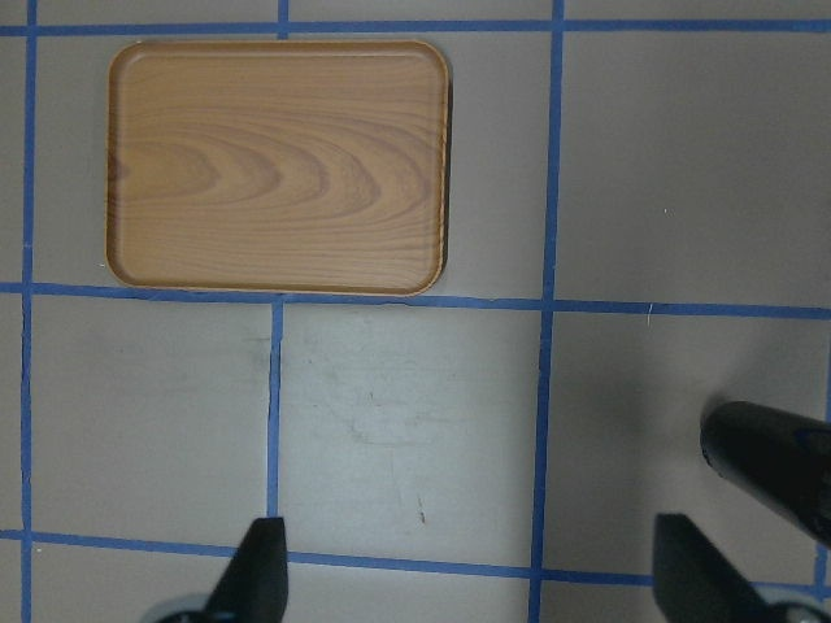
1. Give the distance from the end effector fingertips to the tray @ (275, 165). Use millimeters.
445
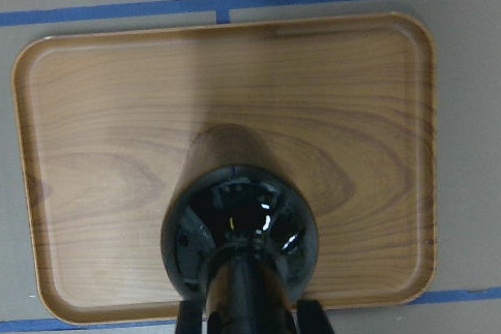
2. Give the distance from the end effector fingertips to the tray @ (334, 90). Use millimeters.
240
